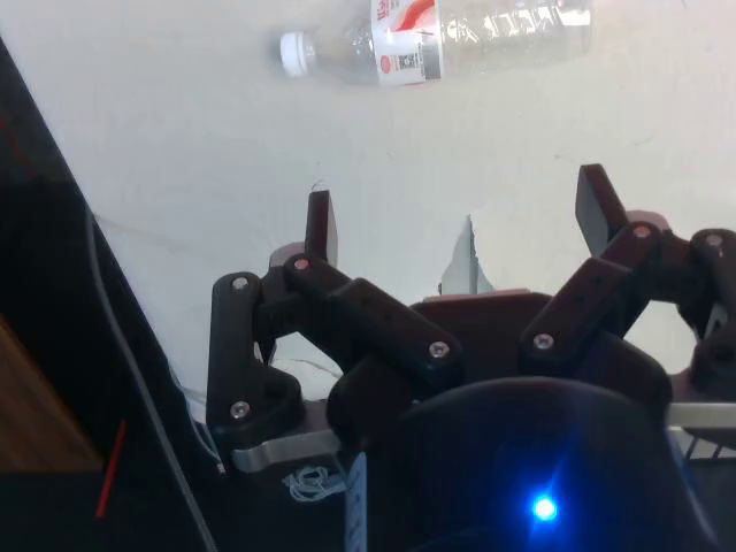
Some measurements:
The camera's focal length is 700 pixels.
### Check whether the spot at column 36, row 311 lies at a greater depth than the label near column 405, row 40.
Yes.

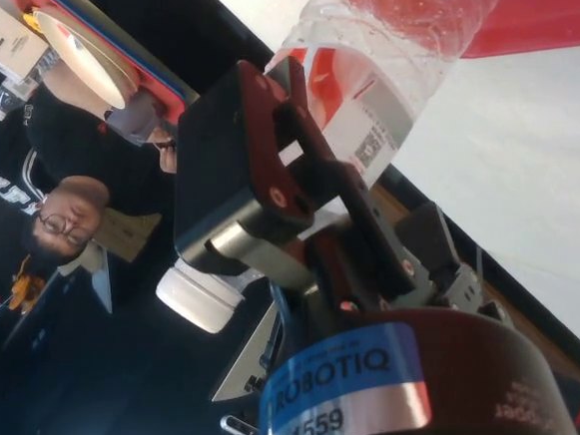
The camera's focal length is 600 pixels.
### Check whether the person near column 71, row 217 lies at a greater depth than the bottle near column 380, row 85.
Yes.

